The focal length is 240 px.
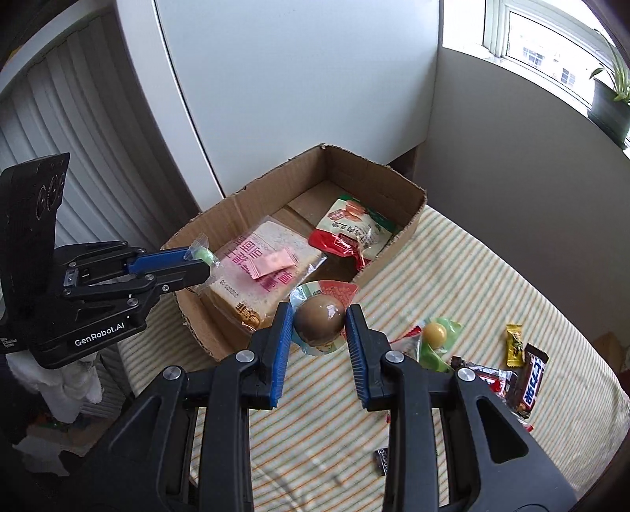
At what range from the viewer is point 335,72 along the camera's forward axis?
31.4 cm

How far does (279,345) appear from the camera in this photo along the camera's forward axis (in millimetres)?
86

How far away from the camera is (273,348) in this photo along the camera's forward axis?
0.272 feet

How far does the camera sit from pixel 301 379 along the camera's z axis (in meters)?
0.196

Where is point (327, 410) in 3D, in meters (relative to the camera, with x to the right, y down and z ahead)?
(0.010, 0.142, 0.177)

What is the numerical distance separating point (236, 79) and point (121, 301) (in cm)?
26.9

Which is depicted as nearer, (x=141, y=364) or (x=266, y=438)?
(x=266, y=438)

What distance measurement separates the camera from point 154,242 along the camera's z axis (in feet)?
1.353

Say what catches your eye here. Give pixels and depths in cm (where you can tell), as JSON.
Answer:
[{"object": "red snack pouch", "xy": [351, 228], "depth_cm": 25.1}, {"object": "chocolate bar", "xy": [532, 384]}, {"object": "striped bench", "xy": [453, 275], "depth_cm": 24.2}, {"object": "cardboard box", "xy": [378, 185], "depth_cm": 28.7}, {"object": "packaged brown egg", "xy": [318, 320], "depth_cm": 10.9}]

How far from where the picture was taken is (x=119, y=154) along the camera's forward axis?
0.271 metres

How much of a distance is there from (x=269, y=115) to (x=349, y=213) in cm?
18.1

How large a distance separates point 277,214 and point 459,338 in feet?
0.874

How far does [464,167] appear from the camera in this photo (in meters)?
0.595

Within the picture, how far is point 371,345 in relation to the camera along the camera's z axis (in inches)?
3.34

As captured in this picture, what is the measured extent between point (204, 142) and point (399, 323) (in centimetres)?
30.4

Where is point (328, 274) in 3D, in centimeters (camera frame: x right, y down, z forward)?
(1.2, 2.8, 25.4)

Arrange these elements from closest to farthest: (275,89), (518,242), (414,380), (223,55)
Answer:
1. (414,380)
2. (223,55)
3. (275,89)
4. (518,242)

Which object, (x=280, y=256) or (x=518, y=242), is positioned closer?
(x=280, y=256)
